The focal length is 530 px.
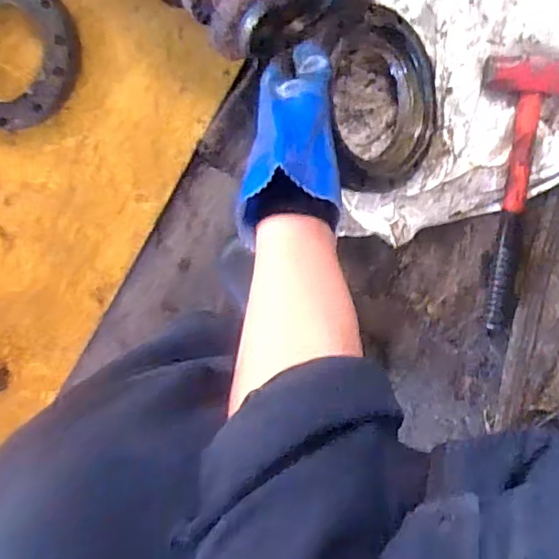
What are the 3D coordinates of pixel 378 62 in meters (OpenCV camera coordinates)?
(0.121, -0.265, 0.608)

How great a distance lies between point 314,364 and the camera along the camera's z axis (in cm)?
31.9

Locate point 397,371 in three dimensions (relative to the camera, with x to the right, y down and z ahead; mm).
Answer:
(156, 117, 703)

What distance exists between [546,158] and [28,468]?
0.564 meters

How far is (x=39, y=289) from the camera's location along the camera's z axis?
82.5 cm

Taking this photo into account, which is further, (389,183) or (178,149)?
(178,149)

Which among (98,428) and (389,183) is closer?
(98,428)

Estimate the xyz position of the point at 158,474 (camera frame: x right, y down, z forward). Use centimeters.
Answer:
(-7.6, 12.5, 38.7)

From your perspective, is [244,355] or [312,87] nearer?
[244,355]

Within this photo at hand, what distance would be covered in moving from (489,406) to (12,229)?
2.269ft

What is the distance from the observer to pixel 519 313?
25.19 inches

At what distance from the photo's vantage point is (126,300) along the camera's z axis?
0.780m

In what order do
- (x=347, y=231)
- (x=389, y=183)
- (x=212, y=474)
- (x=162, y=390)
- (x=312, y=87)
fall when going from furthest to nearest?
1. (x=347, y=231)
2. (x=389, y=183)
3. (x=312, y=87)
4. (x=162, y=390)
5. (x=212, y=474)

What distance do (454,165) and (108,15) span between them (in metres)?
0.488

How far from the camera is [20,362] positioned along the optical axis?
0.862 m

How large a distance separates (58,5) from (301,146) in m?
0.485

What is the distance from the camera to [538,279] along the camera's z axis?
62.7cm

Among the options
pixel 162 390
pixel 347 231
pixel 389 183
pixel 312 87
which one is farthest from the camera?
pixel 347 231

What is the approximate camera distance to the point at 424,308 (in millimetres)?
676

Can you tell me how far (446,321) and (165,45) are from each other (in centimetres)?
51.2

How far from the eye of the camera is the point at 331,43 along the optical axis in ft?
1.631

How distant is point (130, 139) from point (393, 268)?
1.275ft

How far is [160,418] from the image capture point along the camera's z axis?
393 millimetres
